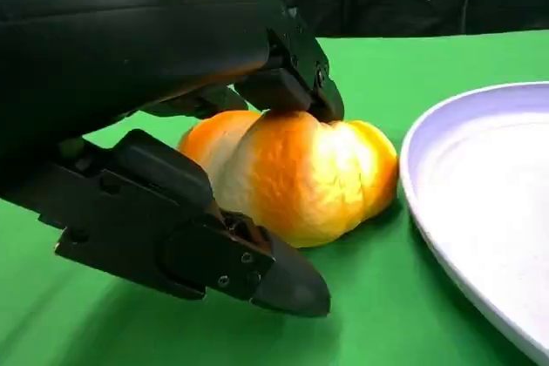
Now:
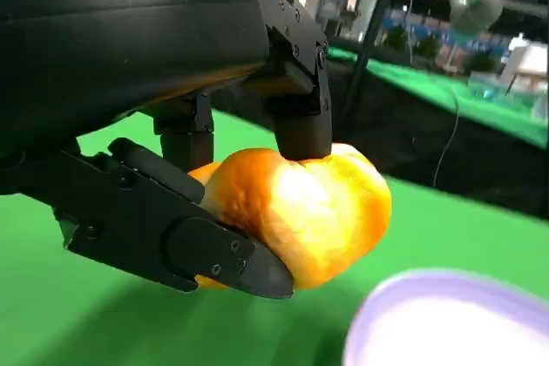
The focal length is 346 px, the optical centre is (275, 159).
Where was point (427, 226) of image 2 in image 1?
[464, 67]
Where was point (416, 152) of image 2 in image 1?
[437, 12]
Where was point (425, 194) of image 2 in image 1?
[455, 41]
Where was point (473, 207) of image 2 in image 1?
[512, 37]
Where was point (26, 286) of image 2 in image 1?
hidden
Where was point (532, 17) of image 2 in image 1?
out of view
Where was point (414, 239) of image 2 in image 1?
[453, 82]
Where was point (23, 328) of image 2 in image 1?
hidden
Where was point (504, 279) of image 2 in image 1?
out of view
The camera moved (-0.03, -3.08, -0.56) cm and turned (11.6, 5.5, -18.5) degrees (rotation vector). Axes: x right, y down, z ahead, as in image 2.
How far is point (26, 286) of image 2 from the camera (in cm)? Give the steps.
In image 1: hidden, so can't triangulate
Estimated depth ≈ 16.3 cm
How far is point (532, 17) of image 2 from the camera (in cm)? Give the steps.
In image 1: out of view, so can't triangulate
Estimated depth ≈ 251.9 cm
